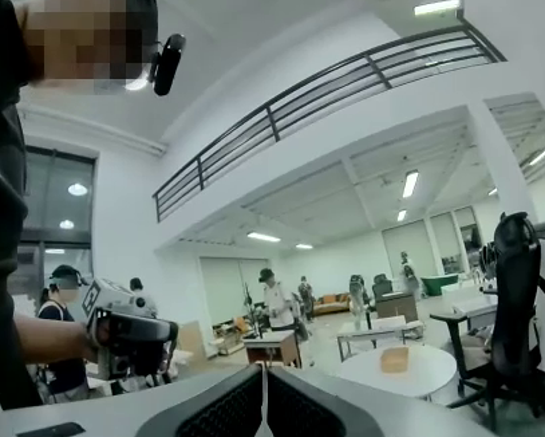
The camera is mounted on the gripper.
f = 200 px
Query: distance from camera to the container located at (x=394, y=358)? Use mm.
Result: 629 millimeters
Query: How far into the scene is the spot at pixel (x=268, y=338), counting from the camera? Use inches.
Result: 87.8 inches
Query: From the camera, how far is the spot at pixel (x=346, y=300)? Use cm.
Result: 613.7 centimeters
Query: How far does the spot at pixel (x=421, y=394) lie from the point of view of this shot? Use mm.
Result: 394 millimeters
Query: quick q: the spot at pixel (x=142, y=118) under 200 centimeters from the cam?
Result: No
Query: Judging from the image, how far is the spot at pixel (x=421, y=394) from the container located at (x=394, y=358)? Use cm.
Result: 24.0 centimeters
